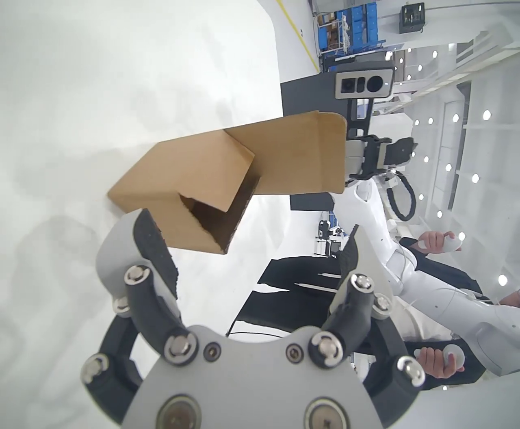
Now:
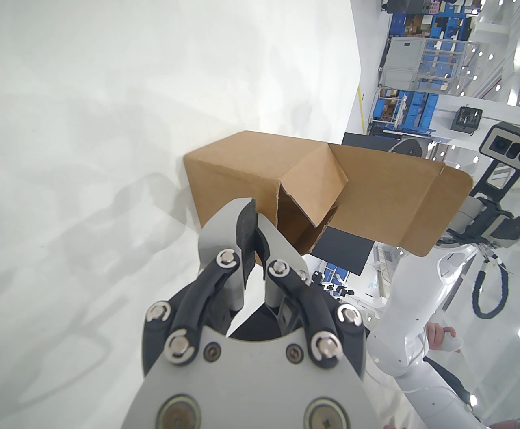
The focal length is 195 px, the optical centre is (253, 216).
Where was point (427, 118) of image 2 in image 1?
[373, 30]
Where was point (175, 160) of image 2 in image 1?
[101, 200]
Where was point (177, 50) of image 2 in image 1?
[53, 114]
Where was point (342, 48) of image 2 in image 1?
[234, 9]
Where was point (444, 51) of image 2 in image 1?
out of view
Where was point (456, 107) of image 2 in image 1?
[398, 8]
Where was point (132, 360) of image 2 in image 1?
[151, 363]
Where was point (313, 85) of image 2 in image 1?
[216, 61]
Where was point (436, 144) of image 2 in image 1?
[392, 52]
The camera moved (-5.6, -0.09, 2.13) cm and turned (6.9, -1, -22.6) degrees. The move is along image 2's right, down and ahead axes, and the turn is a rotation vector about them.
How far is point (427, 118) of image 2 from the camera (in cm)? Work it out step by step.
Same point in image 1: (373, 30)
Lens distortion: too large to triangulate
Depth ≈ 559.2 cm
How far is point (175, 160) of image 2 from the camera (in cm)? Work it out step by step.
Same point in image 1: (101, 200)
Lens distortion: too large to triangulate
Depth ≈ 14.1 cm
